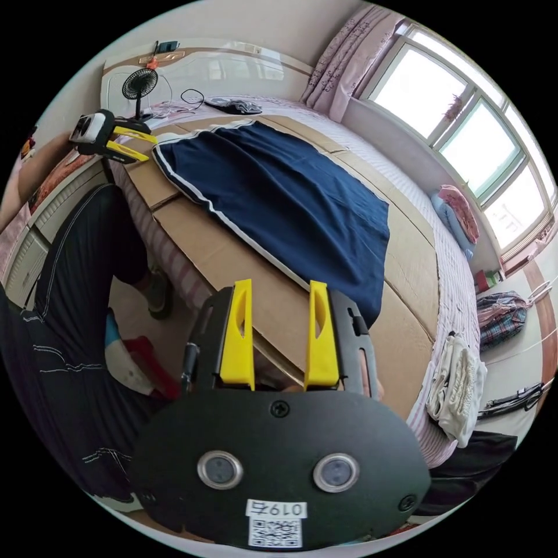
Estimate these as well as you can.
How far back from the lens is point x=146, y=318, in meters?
0.862 m.

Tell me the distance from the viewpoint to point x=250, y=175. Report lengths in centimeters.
39.8 cm.

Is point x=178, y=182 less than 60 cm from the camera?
Yes.

